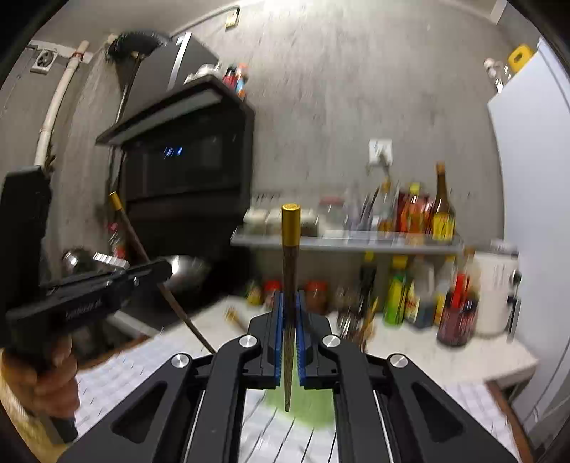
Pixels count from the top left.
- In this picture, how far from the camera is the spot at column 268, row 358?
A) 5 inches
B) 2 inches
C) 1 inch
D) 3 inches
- D
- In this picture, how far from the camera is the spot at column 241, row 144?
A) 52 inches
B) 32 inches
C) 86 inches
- B
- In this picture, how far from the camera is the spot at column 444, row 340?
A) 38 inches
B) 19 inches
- B
